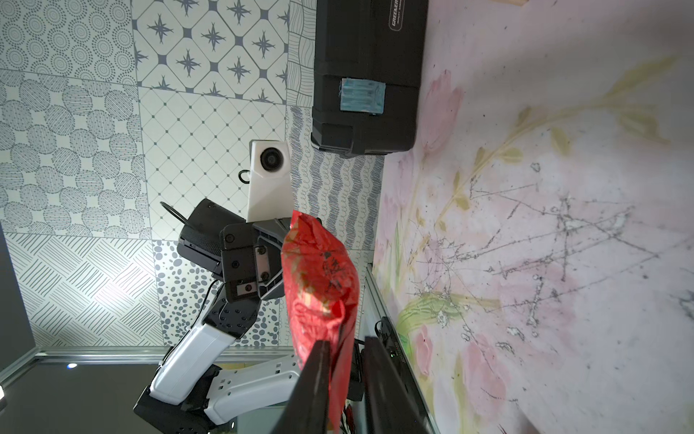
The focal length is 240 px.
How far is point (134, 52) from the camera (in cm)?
54.0
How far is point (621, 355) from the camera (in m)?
0.135
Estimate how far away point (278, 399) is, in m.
0.408
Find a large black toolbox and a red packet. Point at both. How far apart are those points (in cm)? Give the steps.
Large black toolbox: pixel (369, 33), depth ≈ 38.1 cm
Red packet: pixel (321, 277), depth ≈ 10.2 cm
Difference across the image ≈ 29.1 cm
Depth difference = 38.1 − 10.2 = 27.9 cm
Distance = √(difference across the image² + depth difference²) = √(29.1² + 27.9²) = 40.3 cm
